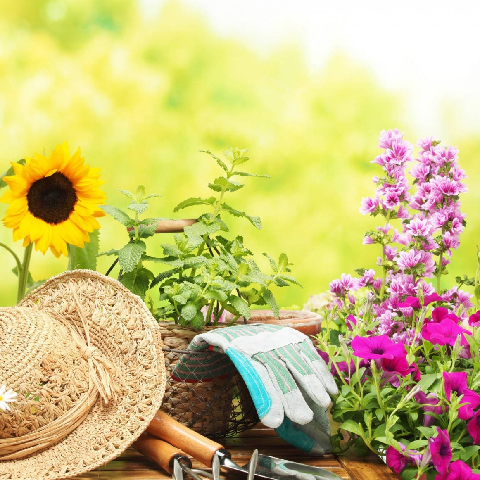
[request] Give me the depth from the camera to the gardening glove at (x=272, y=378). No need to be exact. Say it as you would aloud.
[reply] one hundred twenty-seven centimetres
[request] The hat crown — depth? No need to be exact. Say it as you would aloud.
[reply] one hundred twenty-five centimetres
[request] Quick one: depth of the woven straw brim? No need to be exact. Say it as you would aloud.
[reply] one hundred thirty-four centimetres
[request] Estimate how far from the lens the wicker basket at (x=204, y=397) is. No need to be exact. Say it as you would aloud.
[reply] one hundred thirty-six centimetres
